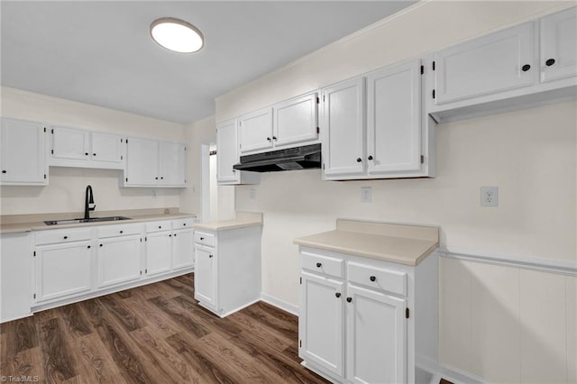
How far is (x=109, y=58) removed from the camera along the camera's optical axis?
7.70ft

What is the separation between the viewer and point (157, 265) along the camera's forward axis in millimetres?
3643

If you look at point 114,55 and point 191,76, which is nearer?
point 114,55

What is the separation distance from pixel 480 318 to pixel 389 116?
4.70 ft

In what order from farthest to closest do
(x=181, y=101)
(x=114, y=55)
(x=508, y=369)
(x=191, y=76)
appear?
(x=181, y=101), (x=191, y=76), (x=114, y=55), (x=508, y=369)

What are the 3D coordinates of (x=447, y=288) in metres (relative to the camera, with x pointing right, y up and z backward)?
(1.09, -0.66, -1.73)

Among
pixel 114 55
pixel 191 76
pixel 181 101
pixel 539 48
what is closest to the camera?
pixel 539 48

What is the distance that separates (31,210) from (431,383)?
4.48 m

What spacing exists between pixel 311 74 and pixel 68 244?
10.7 ft

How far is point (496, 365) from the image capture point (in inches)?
62.0

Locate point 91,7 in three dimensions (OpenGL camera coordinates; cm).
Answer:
(-133, 124, -171)

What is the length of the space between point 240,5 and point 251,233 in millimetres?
2114

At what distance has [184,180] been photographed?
4359mm

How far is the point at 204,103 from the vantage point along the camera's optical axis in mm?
3520

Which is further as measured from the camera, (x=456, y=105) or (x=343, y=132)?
(x=343, y=132)

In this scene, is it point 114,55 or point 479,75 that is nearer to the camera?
point 479,75

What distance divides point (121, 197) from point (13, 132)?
1408 millimetres

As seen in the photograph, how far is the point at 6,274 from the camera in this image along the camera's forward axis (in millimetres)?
2535

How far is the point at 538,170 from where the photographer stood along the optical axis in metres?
1.44

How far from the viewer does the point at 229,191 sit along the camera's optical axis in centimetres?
349

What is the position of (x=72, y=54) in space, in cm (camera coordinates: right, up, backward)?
(-195, 124, -228)

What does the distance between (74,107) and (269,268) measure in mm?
3373

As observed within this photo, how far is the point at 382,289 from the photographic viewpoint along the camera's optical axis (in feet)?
4.71
